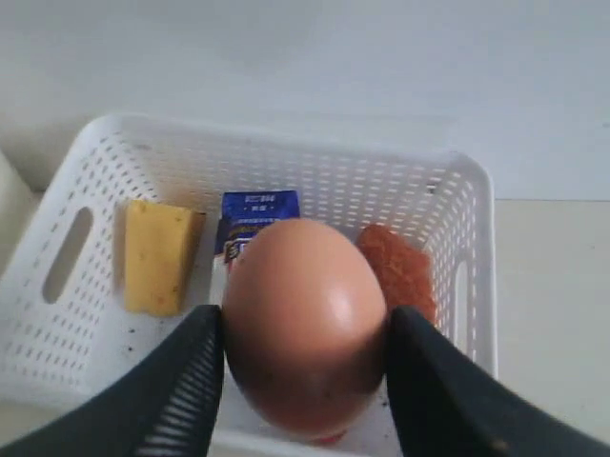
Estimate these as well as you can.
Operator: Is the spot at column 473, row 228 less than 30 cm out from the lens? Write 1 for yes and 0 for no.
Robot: 1
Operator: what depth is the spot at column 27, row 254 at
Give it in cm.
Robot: ~22.1 cm.
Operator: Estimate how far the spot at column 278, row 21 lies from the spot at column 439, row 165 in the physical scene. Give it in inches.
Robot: ~4.2 in.
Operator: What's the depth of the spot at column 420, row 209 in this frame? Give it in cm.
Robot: ~27.4 cm.
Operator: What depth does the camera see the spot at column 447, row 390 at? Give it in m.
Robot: ~0.079 m.
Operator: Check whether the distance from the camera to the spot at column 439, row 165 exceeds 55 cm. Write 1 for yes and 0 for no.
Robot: 0
